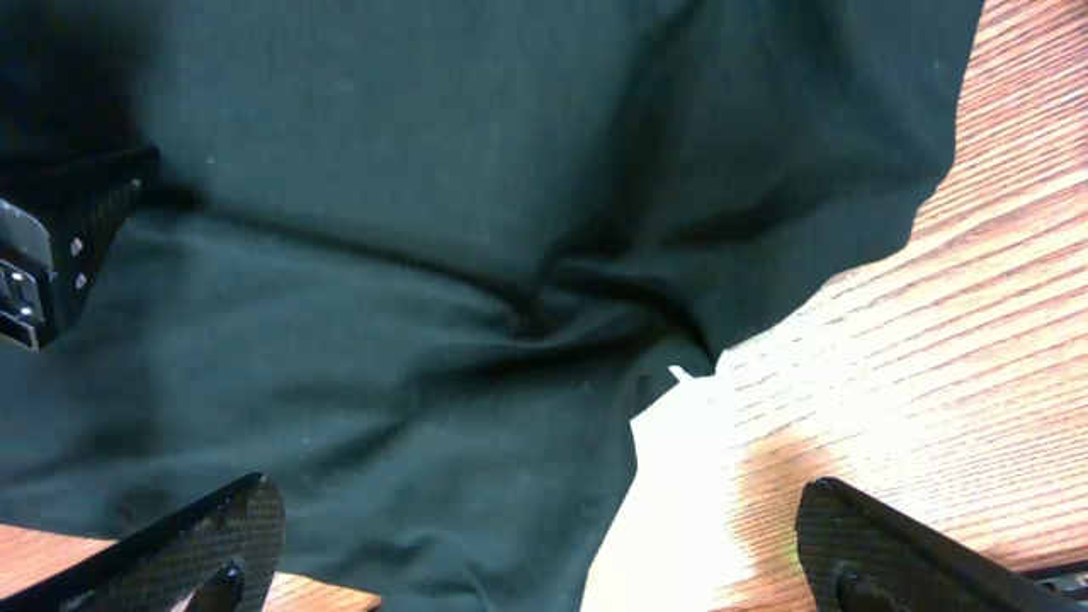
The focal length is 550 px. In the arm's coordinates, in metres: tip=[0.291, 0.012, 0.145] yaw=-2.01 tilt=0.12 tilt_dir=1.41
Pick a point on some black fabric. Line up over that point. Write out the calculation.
Black fabric: at (531, 194)
Going straight down, the gripper lands at: (581, 226)
Error right in the picture ≈ -0.021 m
Error up in the picture ≈ 0.012 m
Picture right, in the arm's axes = (cos(yaw), sin(yaw)) = (cos(-2.01), sin(-2.01)) = (-0.425, -0.905)
Picture up, in the arm's axes = (-sin(yaw), cos(yaw)) = (0.905, -0.425)
Move = error right * picture right + error up * picture up = -0.021 * (-0.425, -0.905) + 0.012 * (0.905, -0.425) = (0.020, 0.014) m
Target = tip + move = (0.291, 0.012) + (0.020, 0.014) = (0.311, 0.026) m
Distance to move = sqrt(0.020^2 + 0.014^2) = 0.024 m
Already lined up (within 0.02 m)? 0.024 >= 0.02, so no
